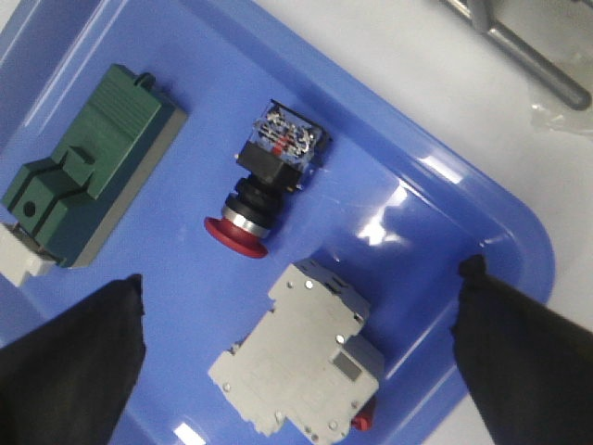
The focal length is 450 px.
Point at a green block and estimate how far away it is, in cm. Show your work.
Position in the image: (69, 198)
Endpoints: (37, 243), (149, 75)
Size in pixels = √((149 - 37)² + (243 - 75)²) = 202 px
True size ≈ 11.1 cm
Depth = focal length · true size / size in pixels = 450 · 11.1 / 202 = 24.7 cm
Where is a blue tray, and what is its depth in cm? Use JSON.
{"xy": [394, 210], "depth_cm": 24.1}
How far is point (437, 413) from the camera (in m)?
0.21
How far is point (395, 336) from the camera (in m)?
0.24
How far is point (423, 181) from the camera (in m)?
0.22
